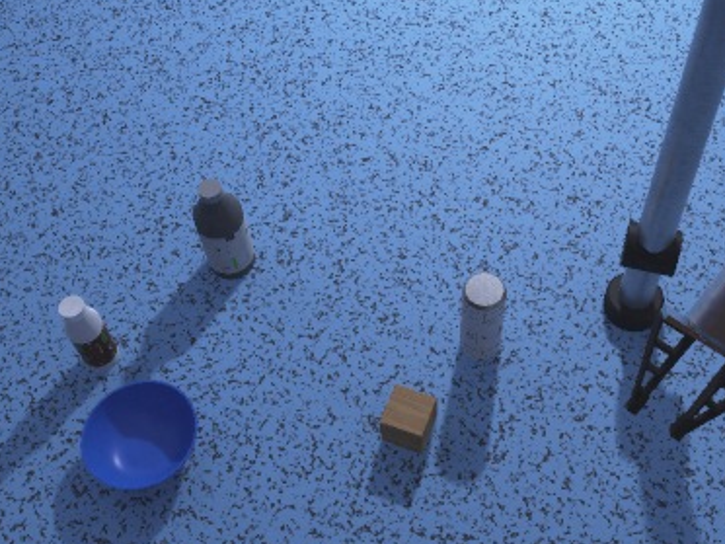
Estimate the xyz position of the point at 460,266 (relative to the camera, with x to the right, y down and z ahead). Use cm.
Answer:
(13.5, -0.8, 127.6)

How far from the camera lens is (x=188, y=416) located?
1.153 m

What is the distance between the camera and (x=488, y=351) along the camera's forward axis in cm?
117.5

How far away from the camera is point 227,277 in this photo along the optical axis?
128.5 cm

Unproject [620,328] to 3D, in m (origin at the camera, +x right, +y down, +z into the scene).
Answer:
(0.336, 0.074, 1.202)

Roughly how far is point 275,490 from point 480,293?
33.6 centimetres

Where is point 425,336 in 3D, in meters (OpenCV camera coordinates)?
(0.083, 0.084, 1.221)

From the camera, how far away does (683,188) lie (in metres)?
0.990

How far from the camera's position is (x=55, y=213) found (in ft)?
4.494

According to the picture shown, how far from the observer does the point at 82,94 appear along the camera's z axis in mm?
1496

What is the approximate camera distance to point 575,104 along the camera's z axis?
142.2 centimetres

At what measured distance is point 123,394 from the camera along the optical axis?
3.815ft

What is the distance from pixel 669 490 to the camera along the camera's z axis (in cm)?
109.0
